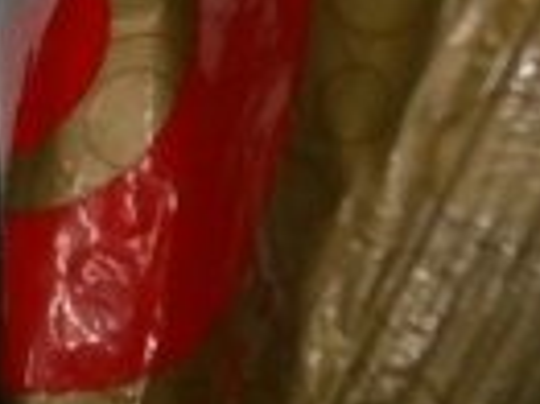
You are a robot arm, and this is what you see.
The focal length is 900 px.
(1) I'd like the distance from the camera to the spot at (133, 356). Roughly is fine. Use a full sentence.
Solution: Seen from the camera, the spot at (133, 356) lies at a depth of 7 centimeters.
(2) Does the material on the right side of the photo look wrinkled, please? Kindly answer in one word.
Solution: Yes
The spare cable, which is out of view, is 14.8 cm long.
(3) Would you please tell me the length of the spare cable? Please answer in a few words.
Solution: 14.8 cm
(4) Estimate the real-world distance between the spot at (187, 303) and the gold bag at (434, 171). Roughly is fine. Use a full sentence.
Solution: The spot at (187, 303) and the gold bag at (434, 171) are 2 centimeters apart.
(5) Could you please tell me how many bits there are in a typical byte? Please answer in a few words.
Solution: Eight bits
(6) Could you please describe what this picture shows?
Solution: It is a blurry close-up of shiny, crinkled gold packaging with a bold red curved design on the left.
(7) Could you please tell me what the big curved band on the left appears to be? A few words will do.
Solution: A printed design on packaging
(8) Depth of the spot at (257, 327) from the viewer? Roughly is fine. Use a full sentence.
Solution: In camera coordinates, the spot at (257, 327) has a depth of 6 centimeters.
